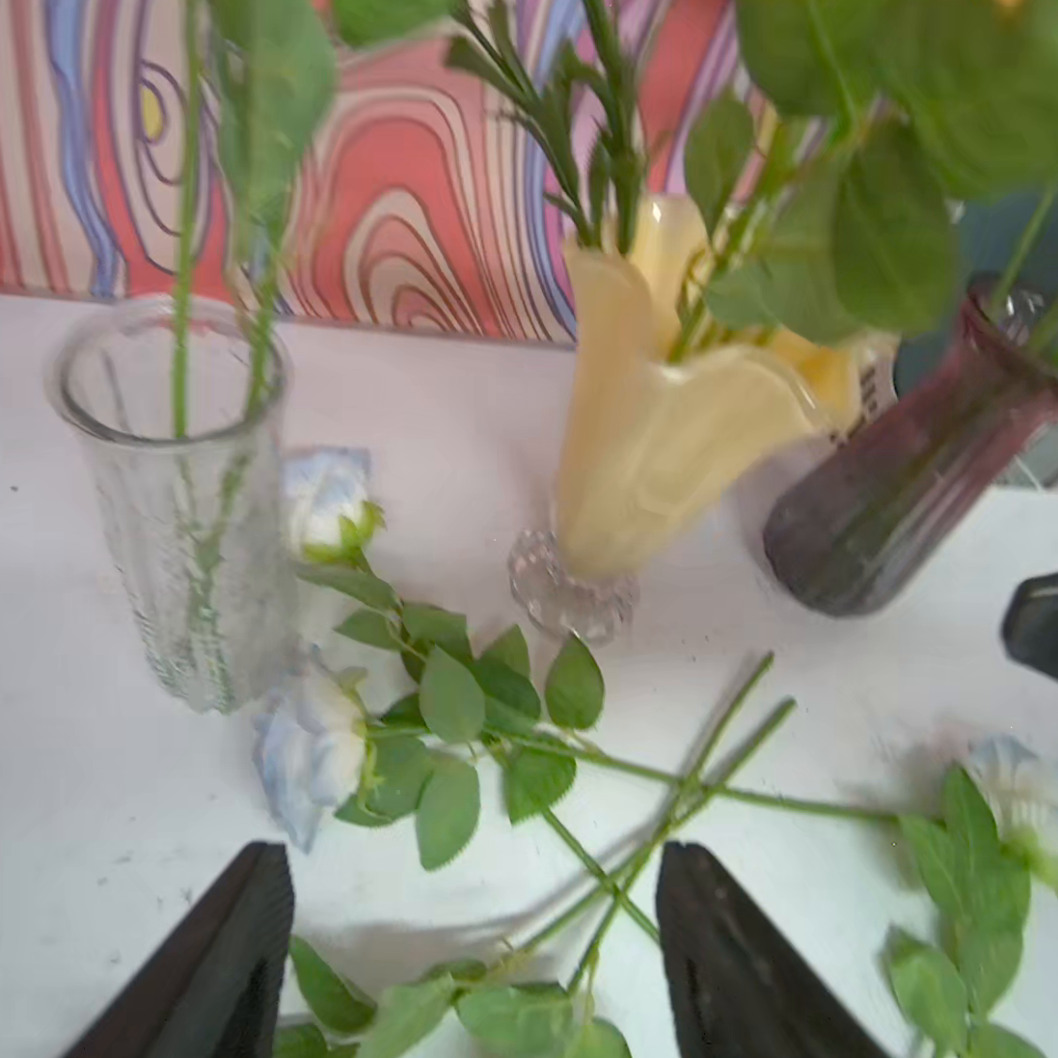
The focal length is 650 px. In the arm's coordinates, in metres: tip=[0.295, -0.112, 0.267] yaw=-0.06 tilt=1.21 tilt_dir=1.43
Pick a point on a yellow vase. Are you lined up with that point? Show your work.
Yellow vase: pixel (662, 447)
Spot straight below the gripper: (346, 1046)
Gap right in the image ≈ 0.103 m
Gap up in the image ≈ 0.188 m
Image right, in the arm's axes = (cos(yaw), sin(yaw)) = (cos(-0.06), sin(-0.06)) = (0.998, -0.060)
Image up, in the arm's axes = (-sin(yaw), cos(yaw)) = (0.060, 0.998)
Move = gap right × image right + gap up × image up = 0.103 × (0.998, -0.060) + 0.188 × (0.060, 0.998) = (0.114, 0.181) m
Goal = tip + move = (0.295, -0.112) + (0.114, 0.181) = (0.409, 0.069) m
Distance to move = √(0.114² + 0.181²) = 0.214 m
Lined up (within 0.02 m)? 0.214 ≥ 0.02, so no
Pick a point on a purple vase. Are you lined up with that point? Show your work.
Purple vase: pixel (883, 505)
Spot straight below the gripper: (346, 1046)
Gap right in the image ≈ 0.313 m
Gap up in the image ≈ 0.265 m
Image right, in the arm's axes = (cos(yaw), sin(yaw)) = (cos(-0.06), sin(-0.06)) = (0.998, -0.060)
Image up, in the arm's axes = (-sin(yaw), cos(yaw)) = (0.060, 0.998)
Move = gap right × image right + gap up × image up = 0.313 × (0.998, -0.060) + 0.265 × (0.060, 0.998) = (0.328, 0.246) m
Goal = tip + move = (0.295, -0.112) + (0.328, 0.246) = (0.623, 0.134) m
Distance to move = √(0.328² + 0.246²) = 0.410 m
Lined up (within 0.02 m)? 0.410 ≥ 0.02, so no
